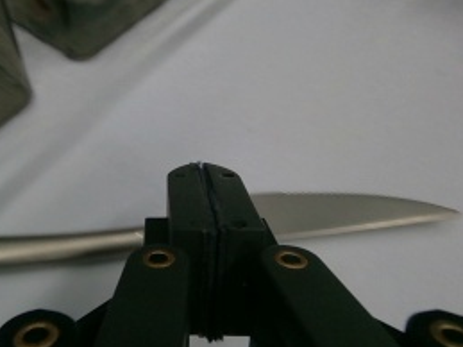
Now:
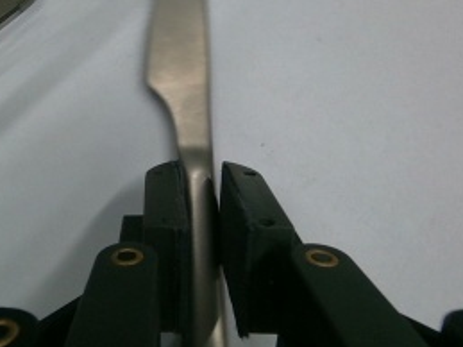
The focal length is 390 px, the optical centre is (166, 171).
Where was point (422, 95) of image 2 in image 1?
[335, 171]
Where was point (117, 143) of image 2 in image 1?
[90, 216]
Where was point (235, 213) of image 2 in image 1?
on the gripper
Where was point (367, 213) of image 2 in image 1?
hidden
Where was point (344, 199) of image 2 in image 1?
hidden
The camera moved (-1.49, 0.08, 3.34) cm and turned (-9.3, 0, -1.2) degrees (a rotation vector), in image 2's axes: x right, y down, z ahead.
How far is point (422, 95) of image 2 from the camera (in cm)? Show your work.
Same point in image 1: (335, 171)
Lens distortion: small
With the camera's turn undone = (335, 171) rotated by (9.3, 0, 1.2) degrees = (338, 111)
Parallax in x = 338 - 422 = -84 px
Pixels from centre = 338 - 166 = 172 px
Depth = (focal length · move right - pixels from centre · move ahead) / parallax = (390 · (-1.49) - 172 · 3.34) / (-84) = (-581.1 - 574.48) / (-84) = -1155.58 / (-84) = 13.8 cm
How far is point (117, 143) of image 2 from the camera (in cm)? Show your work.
Same point in image 1: (90, 216)
Lens distortion: small
With the camera's turn undone = (90, 216) rotated by (9.3, 0, 1.2) degrees = (90, 151)
Parallax in x = 90 - 117 = -27 px
Pixels from centre = 90 - 166 = -76 px
Depth = (focal length · move right - pixels from centre · move ahead) / parallax = (390 · (-1.49) - (-76) · 3.34) / (-27) = (-581.1 - (-253.84)) / (-27) = -327.26 / (-27) = 12.1 cm
